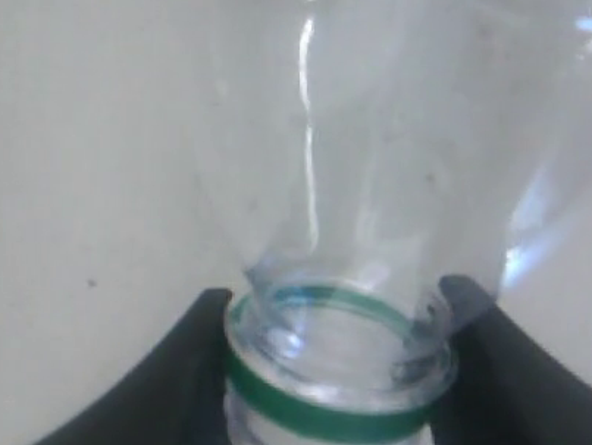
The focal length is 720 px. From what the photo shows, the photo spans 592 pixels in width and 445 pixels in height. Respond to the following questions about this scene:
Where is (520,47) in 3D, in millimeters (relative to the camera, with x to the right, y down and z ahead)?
(43, -33, 136)

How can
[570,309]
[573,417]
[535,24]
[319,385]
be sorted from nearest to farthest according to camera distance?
[573,417] < [319,385] < [535,24] < [570,309]

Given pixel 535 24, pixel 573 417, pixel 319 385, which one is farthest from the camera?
pixel 535 24

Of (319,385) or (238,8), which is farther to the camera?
(238,8)

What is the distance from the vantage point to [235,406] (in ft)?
0.36

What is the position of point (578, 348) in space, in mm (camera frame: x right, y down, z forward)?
(66, 29, 167)

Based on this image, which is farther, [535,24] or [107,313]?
[107,313]

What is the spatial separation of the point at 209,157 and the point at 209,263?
2.5 centimetres

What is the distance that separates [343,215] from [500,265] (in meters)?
0.04

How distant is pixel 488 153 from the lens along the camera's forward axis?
0.473ft

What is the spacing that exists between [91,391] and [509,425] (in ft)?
0.38

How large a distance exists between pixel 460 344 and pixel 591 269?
62 millimetres

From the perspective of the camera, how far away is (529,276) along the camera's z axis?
0.16 meters

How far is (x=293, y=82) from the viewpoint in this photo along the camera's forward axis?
0.457ft

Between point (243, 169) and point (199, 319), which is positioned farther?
point (243, 169)

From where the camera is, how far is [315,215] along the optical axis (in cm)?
14.7

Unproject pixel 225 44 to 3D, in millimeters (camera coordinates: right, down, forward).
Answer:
(-14, -35, 141)

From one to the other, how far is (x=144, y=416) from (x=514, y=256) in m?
0.10

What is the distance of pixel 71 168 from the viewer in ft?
0.50

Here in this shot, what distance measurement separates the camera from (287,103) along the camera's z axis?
0.14 metres

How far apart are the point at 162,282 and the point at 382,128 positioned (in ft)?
0.20

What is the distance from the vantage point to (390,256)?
0.487ft

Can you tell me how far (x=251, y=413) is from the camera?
0.11m
